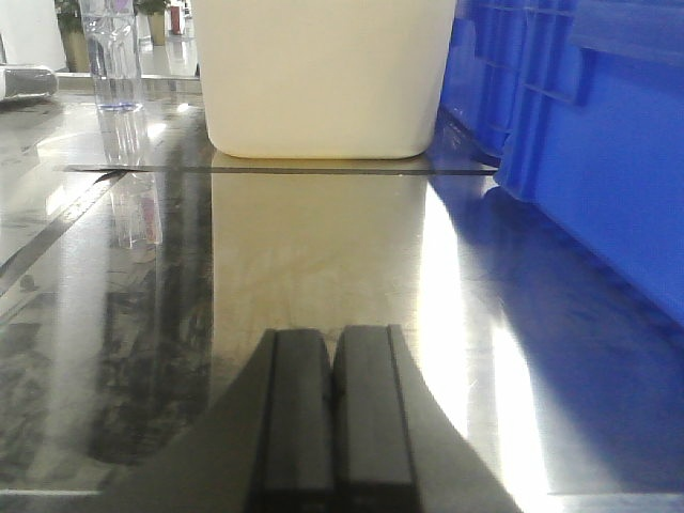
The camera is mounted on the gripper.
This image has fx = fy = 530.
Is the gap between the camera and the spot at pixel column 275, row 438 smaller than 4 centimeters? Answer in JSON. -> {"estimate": false}
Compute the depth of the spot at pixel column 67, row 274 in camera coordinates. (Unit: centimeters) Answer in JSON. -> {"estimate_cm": 29.5}
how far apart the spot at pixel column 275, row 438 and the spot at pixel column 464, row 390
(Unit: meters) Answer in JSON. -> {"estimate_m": 0.155}
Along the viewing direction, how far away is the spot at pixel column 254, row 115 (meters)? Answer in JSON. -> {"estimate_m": 0.476}
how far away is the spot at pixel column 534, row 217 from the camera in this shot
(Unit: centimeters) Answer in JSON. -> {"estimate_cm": 39.0}
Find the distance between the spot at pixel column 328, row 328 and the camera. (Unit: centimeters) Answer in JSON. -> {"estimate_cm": 25.9}
